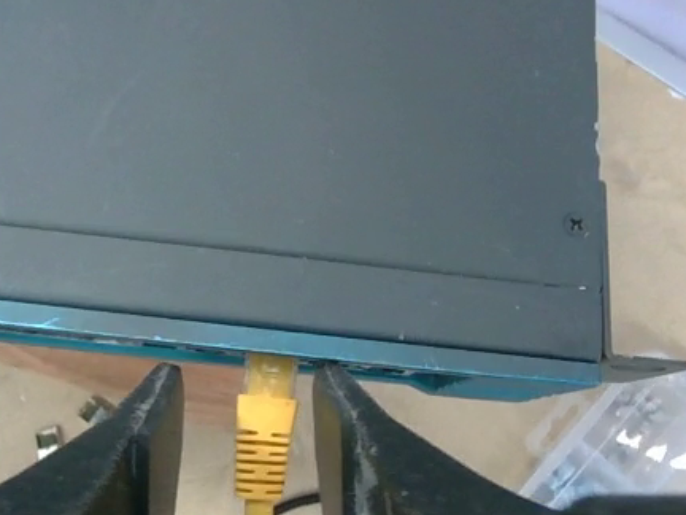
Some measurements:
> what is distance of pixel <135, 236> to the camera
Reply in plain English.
Measured from the camera, pixel <135, 236> is 5.6 in away.
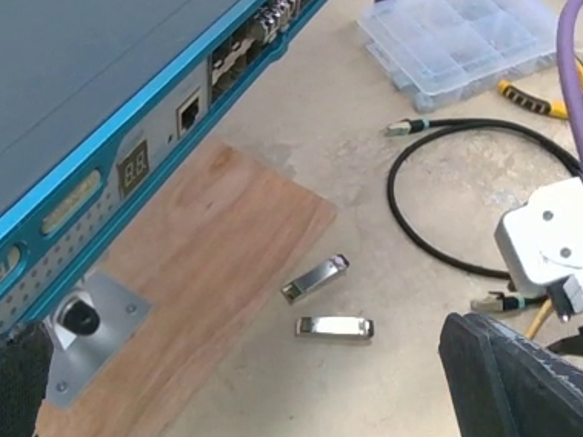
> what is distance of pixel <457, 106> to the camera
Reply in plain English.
Measured from the camera, pixel <457, 106> is 26.9 in away.
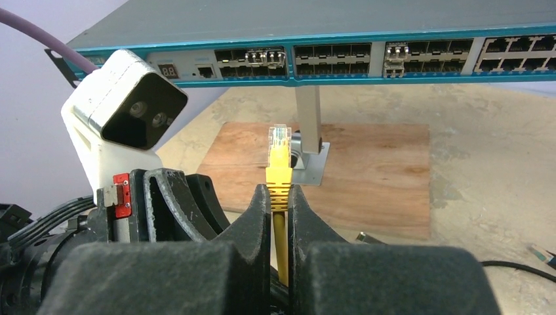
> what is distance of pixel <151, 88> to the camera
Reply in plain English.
Measured from the camera, pixel <151, 88> is 5.6 in away.
